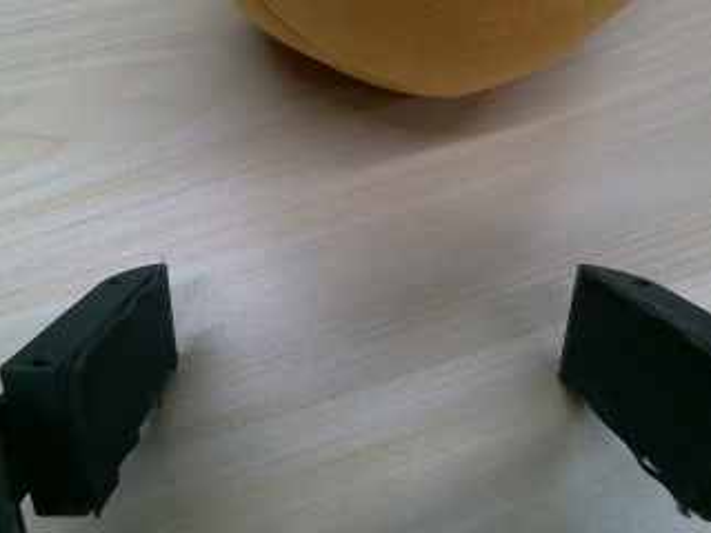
The distance from the camera to pixel (x=414, y=314) comes out to 4 inches.
The camera sees pixel (x=183, y=409) at a depth of 4 inches.
The camera sees pixel (x=367, y=307) at a depth of 4 inches.
